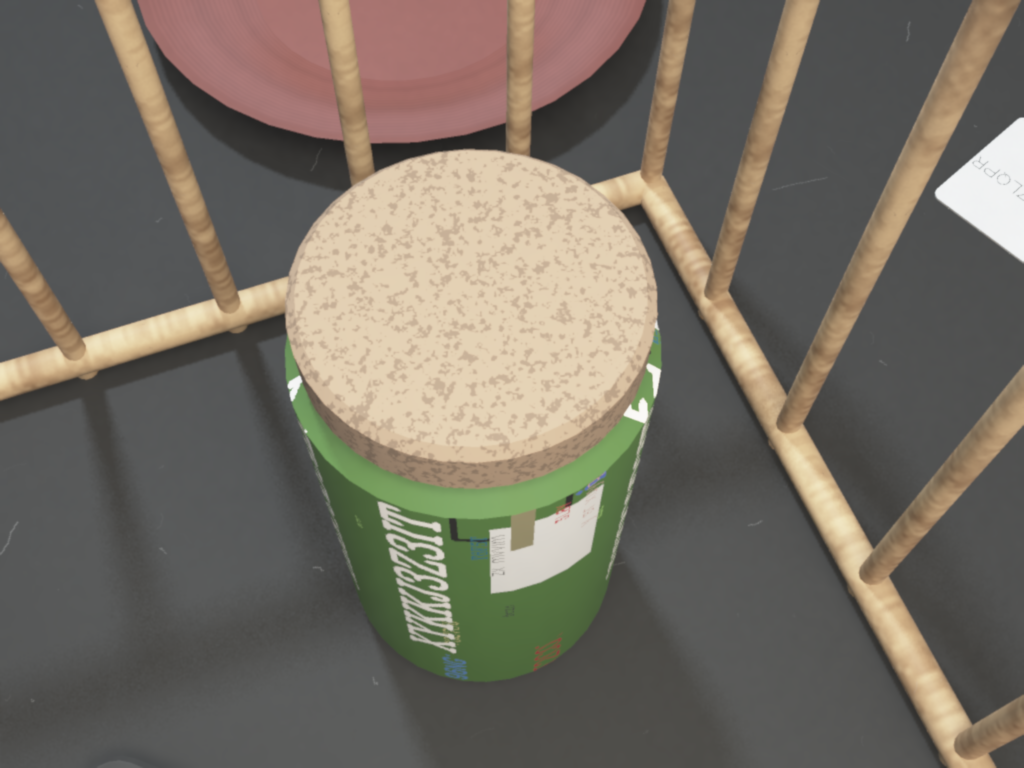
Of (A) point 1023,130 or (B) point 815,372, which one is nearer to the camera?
(B) point 815,372

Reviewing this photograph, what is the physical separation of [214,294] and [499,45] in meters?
0.15

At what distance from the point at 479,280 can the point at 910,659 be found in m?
0.18

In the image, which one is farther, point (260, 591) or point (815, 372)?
point (260, 591)

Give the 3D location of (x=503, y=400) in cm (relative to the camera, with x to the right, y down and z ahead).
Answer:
(-0.1, 0.3, 19.6)

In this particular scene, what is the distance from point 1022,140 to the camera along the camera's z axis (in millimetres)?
411

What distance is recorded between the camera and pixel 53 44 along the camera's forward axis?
0.43 m

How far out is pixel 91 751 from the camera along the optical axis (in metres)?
0.31

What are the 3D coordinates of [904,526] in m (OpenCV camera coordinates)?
(0.098, 0.036, 0.284)

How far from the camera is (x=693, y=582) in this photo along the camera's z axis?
0.33 m

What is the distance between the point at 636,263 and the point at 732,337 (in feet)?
0.50

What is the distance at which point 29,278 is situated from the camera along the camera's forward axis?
1.026 ft

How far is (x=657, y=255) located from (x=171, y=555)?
0.18 meters

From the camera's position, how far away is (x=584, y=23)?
1.377 ft

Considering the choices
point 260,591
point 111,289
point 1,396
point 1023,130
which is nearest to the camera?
point 260,591

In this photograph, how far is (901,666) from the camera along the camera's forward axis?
30.9 centimetres

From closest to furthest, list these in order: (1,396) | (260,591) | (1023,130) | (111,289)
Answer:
(260,591)
(1,396)
(111,289)
(1023,130)

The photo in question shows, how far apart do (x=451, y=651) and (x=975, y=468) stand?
13.2 cm

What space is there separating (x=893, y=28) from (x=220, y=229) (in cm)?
26.5

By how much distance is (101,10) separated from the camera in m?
0.25

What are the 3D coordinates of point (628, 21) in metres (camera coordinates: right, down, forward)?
(0.042, -0.131, 0.413)

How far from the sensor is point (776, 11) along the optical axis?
44.2 centimetres
